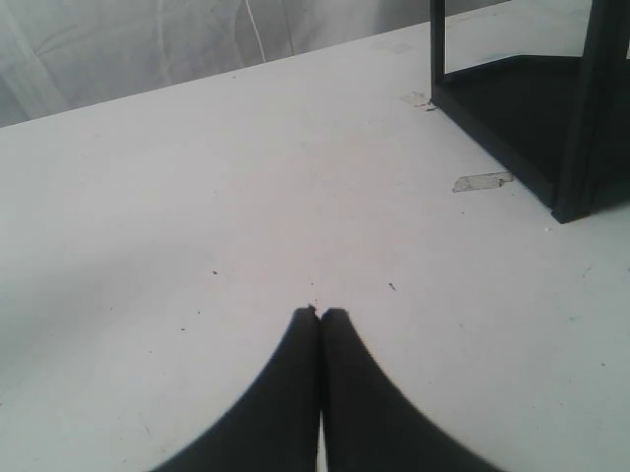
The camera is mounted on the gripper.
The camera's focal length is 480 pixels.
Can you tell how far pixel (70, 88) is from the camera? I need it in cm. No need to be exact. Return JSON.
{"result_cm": 82}

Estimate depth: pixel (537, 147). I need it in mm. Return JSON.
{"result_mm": 445}

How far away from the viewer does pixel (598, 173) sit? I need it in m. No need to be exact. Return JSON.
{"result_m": 0.36}

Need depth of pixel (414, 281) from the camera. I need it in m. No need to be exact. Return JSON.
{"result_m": 0.35}

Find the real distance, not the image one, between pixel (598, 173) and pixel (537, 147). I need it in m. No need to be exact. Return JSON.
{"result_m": 0.09}

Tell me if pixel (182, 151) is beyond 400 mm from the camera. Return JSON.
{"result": true}

